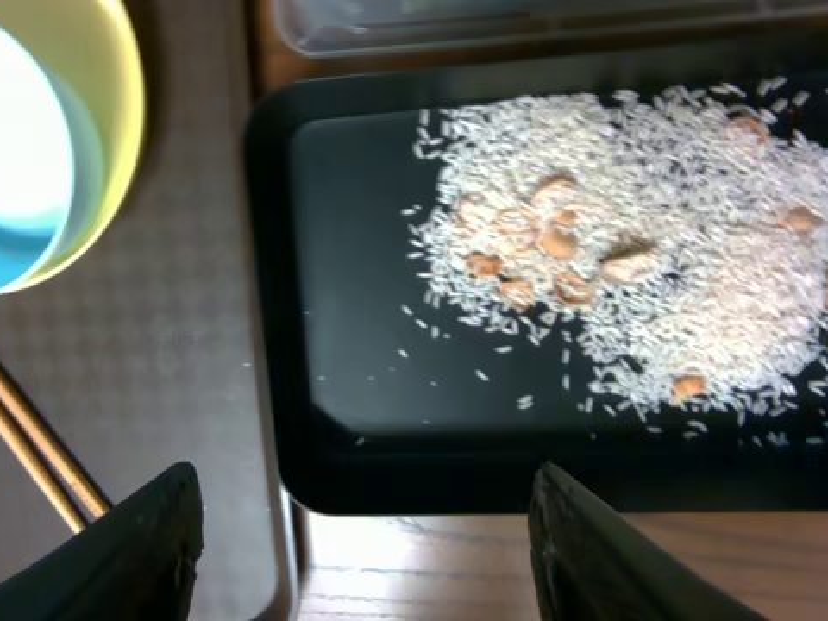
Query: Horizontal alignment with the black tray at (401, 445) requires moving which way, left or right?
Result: right
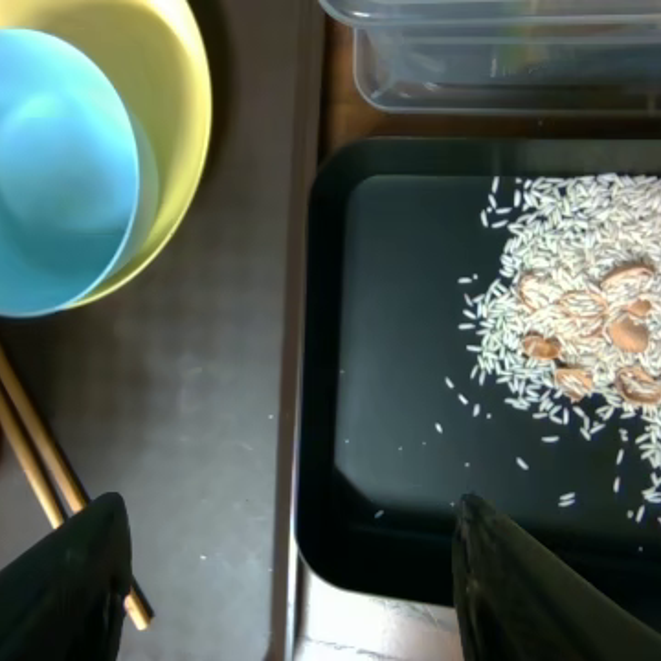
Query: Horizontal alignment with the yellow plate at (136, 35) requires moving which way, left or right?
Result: left
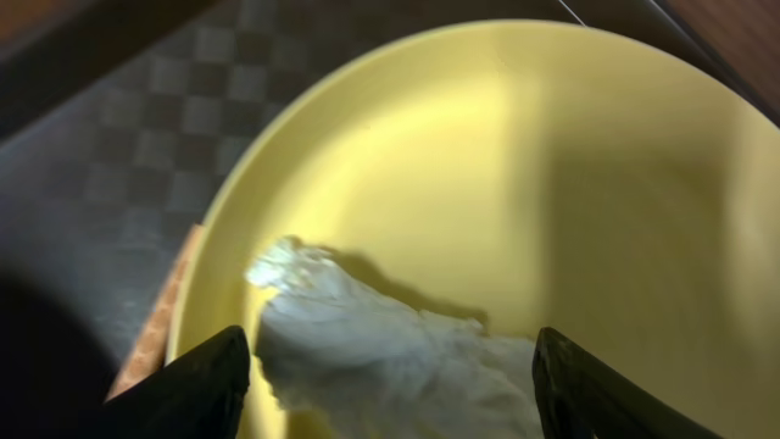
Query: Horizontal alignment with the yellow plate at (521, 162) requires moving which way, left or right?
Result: right
